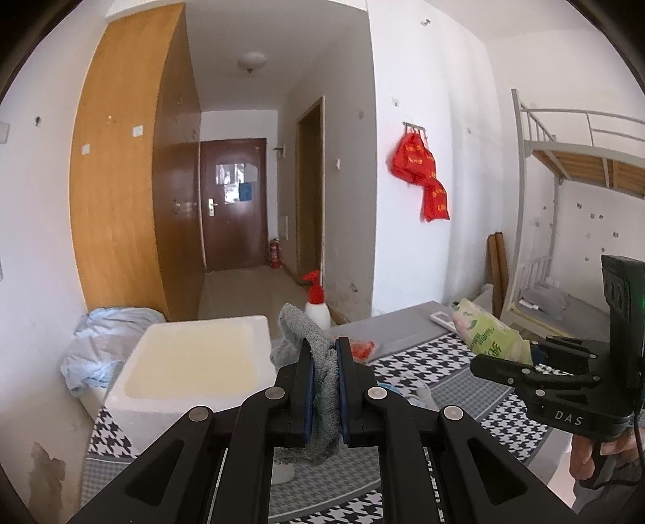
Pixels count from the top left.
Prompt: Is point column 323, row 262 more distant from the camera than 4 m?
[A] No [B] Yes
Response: [A]

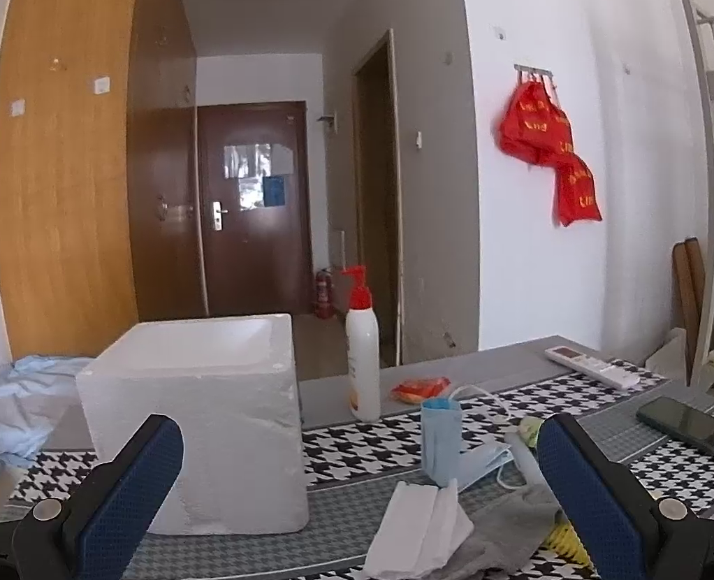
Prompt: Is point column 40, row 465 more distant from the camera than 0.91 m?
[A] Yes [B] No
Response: [B]

